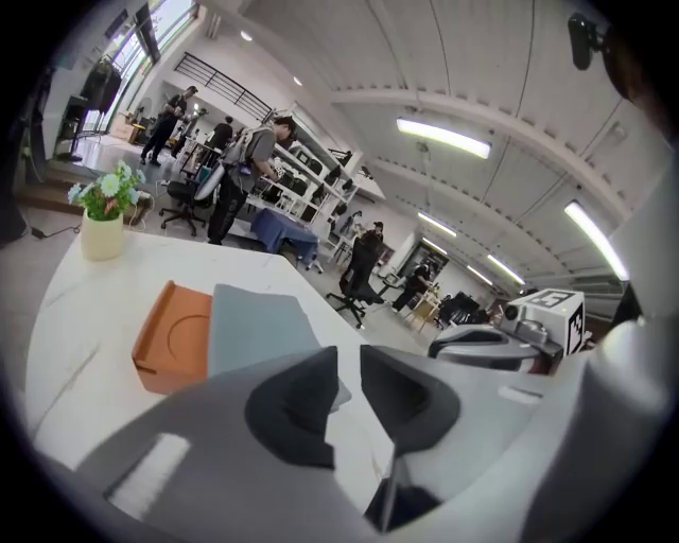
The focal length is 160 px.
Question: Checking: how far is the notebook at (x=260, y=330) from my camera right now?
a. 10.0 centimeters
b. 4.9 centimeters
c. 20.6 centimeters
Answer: c.

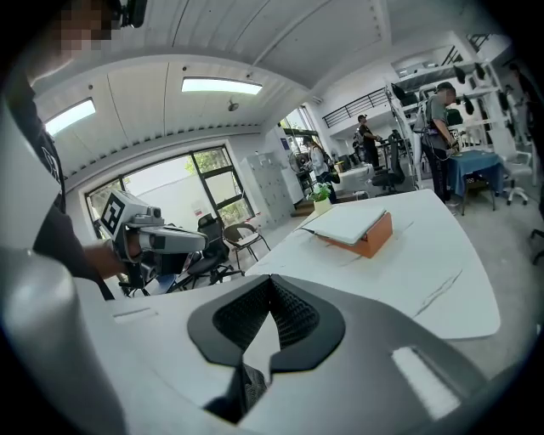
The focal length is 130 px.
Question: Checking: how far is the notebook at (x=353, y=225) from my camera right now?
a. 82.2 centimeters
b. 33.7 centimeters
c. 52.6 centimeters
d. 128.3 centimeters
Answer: b.

